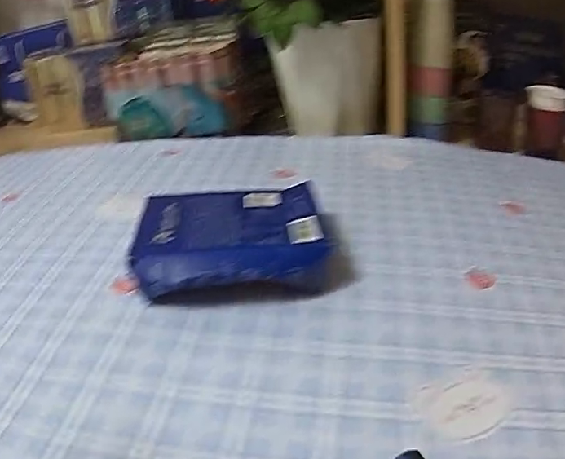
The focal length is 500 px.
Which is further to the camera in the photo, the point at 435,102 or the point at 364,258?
the point at 435,102

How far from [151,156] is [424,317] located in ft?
1.501

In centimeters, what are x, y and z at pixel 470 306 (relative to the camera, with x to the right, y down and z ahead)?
(14.7, 5.4, 36.7)

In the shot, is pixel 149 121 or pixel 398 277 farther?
pixel 149 121

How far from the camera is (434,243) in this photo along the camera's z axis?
17.70 inches

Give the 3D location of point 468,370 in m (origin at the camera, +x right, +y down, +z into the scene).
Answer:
(0.126, 0.087, 0.309)

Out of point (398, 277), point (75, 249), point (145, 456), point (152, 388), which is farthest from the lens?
point (75, 249)

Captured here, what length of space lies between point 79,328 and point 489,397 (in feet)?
0.982

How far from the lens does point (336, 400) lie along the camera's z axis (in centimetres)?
29.0

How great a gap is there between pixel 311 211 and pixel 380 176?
19.3 centimetres

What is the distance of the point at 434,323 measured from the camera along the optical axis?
0.352 meters

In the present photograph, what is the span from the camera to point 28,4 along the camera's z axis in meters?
1.031

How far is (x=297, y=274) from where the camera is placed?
36.2cm

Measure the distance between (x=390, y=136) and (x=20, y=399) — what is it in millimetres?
577

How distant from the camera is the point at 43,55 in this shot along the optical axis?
0.915m

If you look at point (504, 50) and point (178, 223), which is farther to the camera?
point (504, 50)

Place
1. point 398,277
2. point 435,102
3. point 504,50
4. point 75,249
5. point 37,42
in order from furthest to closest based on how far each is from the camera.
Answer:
1. point 37,42
2. point 504,50
3. point 435,102
4. point 75,249
5. point 398,277

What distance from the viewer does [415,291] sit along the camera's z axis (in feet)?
1.268

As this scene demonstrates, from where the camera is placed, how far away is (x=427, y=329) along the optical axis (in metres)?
0.347

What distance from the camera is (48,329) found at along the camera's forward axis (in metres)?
0.355

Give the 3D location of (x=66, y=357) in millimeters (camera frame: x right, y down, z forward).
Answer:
(-154, 90, 328)

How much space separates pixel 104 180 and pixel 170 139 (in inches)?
6.67

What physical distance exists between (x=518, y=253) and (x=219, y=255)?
278 millimetres
